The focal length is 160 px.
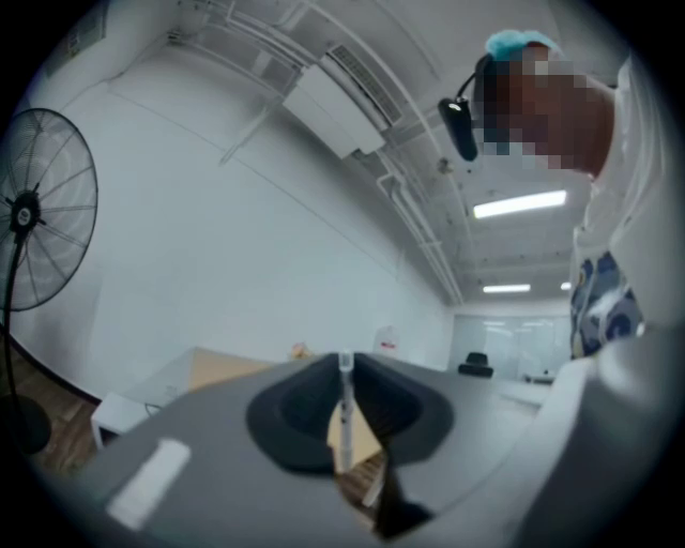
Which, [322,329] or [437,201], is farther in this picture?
[437,201]

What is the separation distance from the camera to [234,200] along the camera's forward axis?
1.025 m

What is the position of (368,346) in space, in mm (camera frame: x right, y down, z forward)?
(304, 909, 1945)

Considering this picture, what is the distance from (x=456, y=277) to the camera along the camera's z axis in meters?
4.252

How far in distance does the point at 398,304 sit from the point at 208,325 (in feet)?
7.934

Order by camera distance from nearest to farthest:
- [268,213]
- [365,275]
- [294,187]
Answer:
[268,213], [294,187], [365,275]

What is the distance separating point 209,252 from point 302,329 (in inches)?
37.45

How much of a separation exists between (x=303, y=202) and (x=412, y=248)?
2.359m

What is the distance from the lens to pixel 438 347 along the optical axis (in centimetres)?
397.9

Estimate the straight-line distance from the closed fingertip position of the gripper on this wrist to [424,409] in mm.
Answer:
64

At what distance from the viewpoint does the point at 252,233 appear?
3.664 feet

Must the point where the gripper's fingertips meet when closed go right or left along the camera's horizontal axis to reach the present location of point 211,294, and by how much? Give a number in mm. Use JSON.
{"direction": "left", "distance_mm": 903}

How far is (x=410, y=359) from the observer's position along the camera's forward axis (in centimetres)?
273.9

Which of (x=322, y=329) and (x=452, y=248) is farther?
(x=452, y=248)

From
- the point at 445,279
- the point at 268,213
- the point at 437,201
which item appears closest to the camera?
the point at 268,213

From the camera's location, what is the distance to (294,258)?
1.356m

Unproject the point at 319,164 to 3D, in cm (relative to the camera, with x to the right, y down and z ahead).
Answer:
(-28.6, -125.6, 161.0)

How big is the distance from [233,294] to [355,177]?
203.3 centimetres

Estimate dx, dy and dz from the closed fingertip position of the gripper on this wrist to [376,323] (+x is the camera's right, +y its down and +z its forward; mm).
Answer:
(409, 596, 1962)

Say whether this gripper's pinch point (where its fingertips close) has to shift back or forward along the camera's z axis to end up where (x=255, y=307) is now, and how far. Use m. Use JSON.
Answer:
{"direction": "forward", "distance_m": 0.992}

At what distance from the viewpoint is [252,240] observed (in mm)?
1114

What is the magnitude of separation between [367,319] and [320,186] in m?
1.640

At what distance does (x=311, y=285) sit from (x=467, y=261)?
4545mm

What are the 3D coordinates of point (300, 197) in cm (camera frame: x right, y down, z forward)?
(-42.4, -73.9, 142.4)

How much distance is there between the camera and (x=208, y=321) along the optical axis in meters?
0.870

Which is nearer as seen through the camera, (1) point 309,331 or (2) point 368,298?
(1) point 309,331

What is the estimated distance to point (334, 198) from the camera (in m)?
1.728
